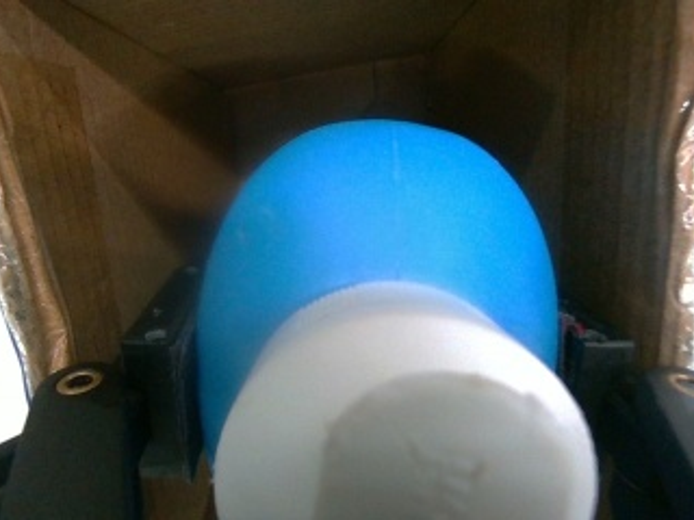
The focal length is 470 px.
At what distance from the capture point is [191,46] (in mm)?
136

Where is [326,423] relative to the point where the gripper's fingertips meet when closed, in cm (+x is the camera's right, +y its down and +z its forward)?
(-0.2, 0.9, -6.7)

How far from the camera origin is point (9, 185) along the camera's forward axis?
6.6cm

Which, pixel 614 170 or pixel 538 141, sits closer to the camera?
pixel 614 170

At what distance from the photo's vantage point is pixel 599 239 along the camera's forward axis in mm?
83

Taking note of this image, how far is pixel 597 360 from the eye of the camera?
0.229 feet

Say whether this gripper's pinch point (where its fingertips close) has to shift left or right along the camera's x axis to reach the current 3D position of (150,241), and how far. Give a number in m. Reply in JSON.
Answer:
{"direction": "left", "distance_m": 0.045}

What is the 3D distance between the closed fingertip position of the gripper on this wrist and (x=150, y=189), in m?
0.057

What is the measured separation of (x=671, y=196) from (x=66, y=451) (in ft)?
0.277

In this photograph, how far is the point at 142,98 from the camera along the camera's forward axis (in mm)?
119

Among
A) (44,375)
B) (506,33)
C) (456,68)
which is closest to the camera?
(44,375)

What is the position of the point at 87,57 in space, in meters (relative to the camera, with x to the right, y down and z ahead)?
(-0.054, -0.042, 0.093)

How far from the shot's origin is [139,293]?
0.301 ft

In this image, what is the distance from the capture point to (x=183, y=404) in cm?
6.6

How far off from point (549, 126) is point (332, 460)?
0.281 feet

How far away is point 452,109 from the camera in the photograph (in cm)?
18.1

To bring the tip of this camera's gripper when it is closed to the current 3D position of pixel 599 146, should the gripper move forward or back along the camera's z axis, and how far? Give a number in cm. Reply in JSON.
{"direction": "back", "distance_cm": 3.0}

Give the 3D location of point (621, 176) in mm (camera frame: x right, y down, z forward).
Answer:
(44, -13, 79)

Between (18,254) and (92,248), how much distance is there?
0.063 ft

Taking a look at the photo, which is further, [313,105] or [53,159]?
[313,105]

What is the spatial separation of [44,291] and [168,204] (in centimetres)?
6.0

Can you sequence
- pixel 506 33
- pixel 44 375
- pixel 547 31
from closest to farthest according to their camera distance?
pixel 44 375 < pixel 547 31 < pixel 506 33

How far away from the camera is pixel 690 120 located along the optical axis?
6.5 cm

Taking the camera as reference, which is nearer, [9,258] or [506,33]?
[9,258]

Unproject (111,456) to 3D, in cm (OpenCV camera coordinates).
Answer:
(-2.7, 2.3, 5.2)

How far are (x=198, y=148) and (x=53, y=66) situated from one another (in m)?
0.082
